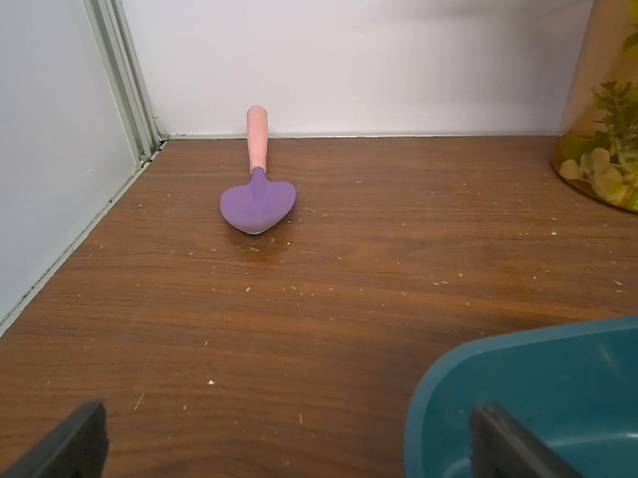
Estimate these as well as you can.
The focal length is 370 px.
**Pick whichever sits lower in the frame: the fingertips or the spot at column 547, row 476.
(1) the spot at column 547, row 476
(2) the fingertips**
(1) the spot at column 547, row 476

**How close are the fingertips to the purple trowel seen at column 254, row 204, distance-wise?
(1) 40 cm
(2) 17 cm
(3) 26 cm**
(3) 26 cm

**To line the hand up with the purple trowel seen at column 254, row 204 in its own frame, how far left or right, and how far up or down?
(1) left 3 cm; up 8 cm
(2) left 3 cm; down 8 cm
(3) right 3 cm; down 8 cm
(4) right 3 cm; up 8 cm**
(2) left 3 cm; down 8 cm

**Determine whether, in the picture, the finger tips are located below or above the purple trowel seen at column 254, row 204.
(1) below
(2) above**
(1) below

